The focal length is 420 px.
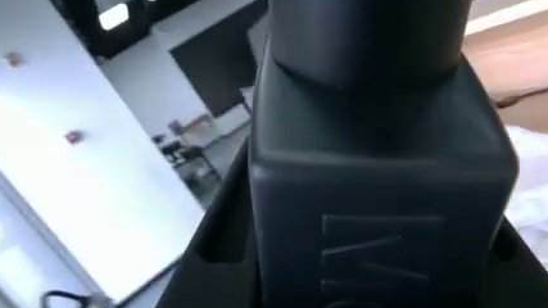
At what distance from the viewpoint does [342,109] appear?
64 mm

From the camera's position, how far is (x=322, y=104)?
0.213ft

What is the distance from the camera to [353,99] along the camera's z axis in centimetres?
6.6

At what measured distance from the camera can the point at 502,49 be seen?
690 mm
